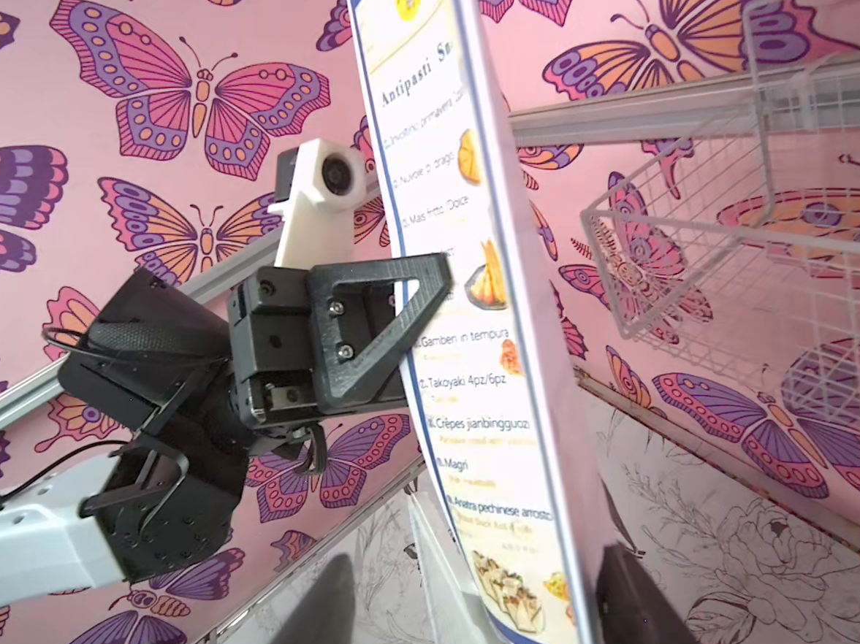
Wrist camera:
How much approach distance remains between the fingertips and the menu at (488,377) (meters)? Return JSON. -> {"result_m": 0.104}
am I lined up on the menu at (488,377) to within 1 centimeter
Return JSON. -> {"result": false}
